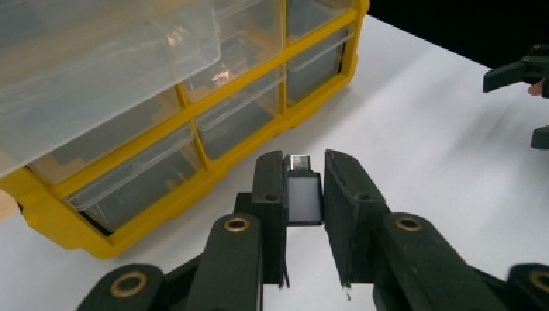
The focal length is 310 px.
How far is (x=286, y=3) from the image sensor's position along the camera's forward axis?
27.7 cm

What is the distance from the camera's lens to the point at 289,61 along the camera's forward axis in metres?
0.325

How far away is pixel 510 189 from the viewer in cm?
34.8

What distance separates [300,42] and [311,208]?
0.272m

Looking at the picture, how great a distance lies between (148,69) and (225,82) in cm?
15.1

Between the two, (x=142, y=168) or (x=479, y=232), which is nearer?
(x=142, y=168)

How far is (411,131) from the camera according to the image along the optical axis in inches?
15.92

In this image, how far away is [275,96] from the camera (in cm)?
35.9

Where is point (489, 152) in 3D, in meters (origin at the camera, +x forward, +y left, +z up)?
(0.381, -0.268, 0.004)

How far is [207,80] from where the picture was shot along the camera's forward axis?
26.4cm

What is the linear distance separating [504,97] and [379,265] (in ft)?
1.606

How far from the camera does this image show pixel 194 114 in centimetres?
27.2

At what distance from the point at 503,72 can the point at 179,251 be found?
0.393 meters

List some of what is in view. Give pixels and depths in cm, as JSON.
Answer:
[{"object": "small white plug", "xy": [303, 196], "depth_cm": 9.2}]

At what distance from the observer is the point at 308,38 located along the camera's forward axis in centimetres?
33.2

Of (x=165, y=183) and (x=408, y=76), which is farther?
(x=408, y=76)

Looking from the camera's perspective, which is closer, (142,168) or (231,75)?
(142,168)

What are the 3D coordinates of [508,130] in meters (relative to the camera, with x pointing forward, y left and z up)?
(0.402, -0.309, 0.033)
